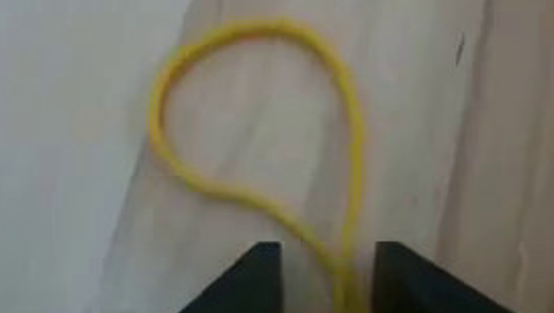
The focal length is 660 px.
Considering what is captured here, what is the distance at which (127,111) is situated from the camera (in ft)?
0.379

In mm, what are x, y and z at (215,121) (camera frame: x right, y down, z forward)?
(-11, -6, 115)

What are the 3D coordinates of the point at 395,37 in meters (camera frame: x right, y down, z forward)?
(0.021, -0.021, 0.118)

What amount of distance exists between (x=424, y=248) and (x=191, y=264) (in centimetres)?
3.8

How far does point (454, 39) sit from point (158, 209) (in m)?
0.060

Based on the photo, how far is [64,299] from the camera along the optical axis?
10.8 centimetres

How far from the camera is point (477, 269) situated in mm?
108

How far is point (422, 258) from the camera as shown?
0.324ft

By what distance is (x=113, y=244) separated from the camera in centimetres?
11.0

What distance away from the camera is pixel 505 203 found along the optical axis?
0.361 ft

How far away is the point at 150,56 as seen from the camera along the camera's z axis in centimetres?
11.8

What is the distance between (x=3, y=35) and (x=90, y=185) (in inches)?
1.30

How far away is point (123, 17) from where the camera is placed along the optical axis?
0.120 meters

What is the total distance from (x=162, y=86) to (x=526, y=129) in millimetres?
63

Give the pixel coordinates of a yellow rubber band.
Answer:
[289, 172]
